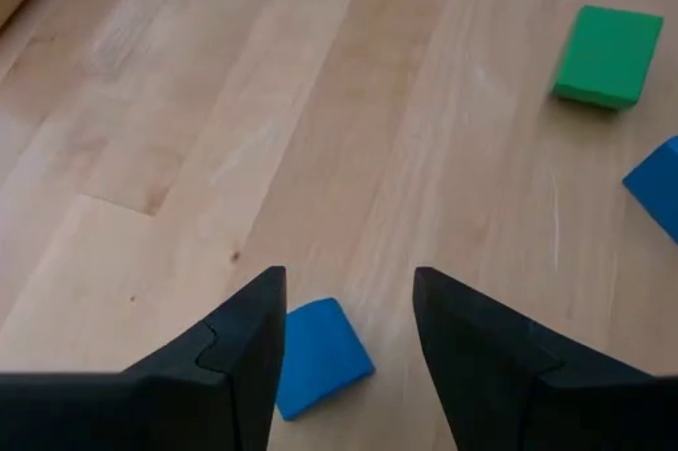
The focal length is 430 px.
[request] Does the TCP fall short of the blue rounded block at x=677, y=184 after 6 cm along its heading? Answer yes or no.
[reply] no
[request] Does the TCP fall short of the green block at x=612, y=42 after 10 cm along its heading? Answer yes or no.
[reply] no
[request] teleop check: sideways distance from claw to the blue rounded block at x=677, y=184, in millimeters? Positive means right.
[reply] +115
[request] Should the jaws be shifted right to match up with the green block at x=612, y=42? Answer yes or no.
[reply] yes
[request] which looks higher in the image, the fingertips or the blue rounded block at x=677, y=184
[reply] the blue rounded block at x=677, y=184
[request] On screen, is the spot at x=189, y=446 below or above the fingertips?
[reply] below
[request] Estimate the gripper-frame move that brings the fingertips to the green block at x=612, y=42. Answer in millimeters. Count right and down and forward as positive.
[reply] [+111, -63, +86]
